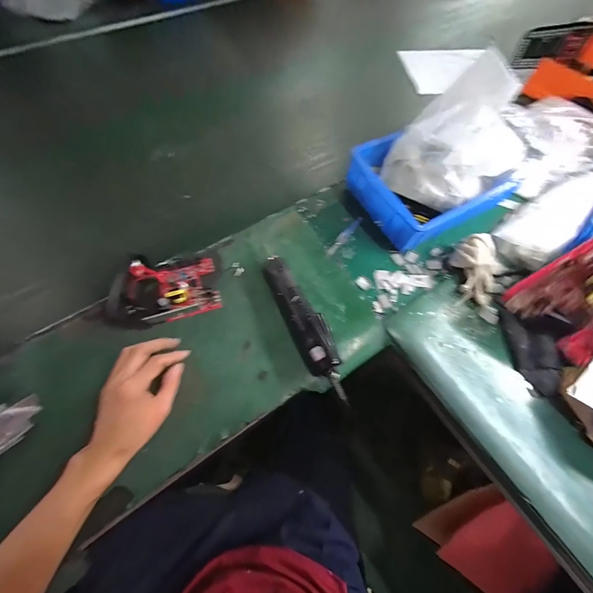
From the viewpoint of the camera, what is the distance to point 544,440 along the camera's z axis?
1.376 feet

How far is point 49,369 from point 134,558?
30.1 centimetres

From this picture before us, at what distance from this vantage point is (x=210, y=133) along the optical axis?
94.0 cm

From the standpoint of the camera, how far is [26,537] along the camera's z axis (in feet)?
0.94

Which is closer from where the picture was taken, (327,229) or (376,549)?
(327,229)

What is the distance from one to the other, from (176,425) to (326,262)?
33.8 cm

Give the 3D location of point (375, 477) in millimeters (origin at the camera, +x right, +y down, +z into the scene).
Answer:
(289, 662, 1081)

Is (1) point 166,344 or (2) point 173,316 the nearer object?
(1) point 166,344

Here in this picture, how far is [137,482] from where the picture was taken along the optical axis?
358 millimetres

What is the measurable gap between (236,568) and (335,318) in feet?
1.20

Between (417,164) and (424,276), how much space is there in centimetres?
20.0

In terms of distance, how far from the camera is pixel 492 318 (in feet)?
1.58

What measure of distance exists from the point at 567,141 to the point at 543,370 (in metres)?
0.47

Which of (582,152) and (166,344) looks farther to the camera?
(582,152)

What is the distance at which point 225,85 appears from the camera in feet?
2.99

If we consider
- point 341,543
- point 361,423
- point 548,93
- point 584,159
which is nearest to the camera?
point 341,543

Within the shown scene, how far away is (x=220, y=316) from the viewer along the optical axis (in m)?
0.46

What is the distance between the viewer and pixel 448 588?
2.661 ft

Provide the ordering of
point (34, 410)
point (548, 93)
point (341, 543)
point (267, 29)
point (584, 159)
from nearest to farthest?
point (34, 410), point (341, 543), point (584, 159), point (548, 93), point (267, 29)

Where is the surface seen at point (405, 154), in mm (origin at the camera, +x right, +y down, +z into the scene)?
(194, -251, 523)

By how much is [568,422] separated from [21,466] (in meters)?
0.72

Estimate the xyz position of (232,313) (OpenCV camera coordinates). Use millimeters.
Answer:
(-101, 27, 464)

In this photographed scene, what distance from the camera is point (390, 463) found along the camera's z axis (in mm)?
1071
